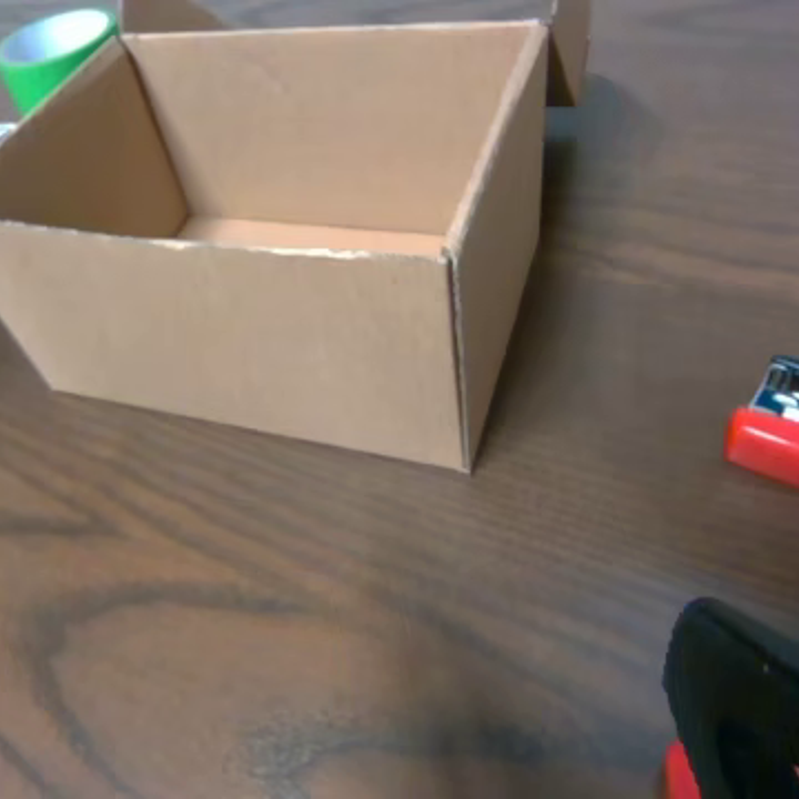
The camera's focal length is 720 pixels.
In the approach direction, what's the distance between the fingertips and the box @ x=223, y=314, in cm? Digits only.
14.7

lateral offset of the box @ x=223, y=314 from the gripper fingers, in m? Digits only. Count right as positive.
-0.032

